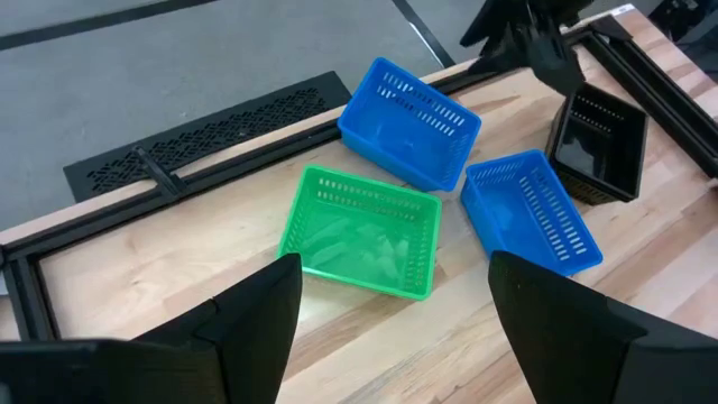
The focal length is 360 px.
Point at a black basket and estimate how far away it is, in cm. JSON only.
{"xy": [597, 140], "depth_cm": 55.1}
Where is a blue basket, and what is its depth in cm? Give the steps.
Location: (407, 128)
Opposite edges: (387, 169), (434, 90)
Apparent span = √((434 − 387)² + (169 − 90)²) = 92 px
Real span ≈ 12.2 cm
Depth = focal length × real span ÷ apparent span = 360 × 12.2 ÷ 92 = 47.7 cm
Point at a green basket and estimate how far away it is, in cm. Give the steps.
Location: (362, 223)
Opposite edges: (351, 283), (377, 182)
Apparent span = √((377 − 351)² + (283 − 182)²) = 104 px
Real span ≈ 11.7 cm
Depth = focal length × real span ÷ apparent span = 360 × 11.7 ÷ 104 = 40.5 cm
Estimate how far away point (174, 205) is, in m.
0.411
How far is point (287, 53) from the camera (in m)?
1.654
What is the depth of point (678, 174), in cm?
56.2
